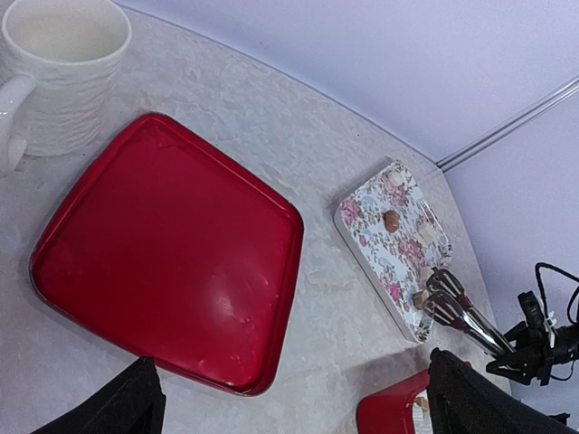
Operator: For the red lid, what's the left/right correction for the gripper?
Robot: Just about 8.7 cm left.
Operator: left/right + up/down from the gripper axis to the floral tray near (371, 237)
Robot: It's 10.5 cm right and 11.4 cm down in the gripper's frame.
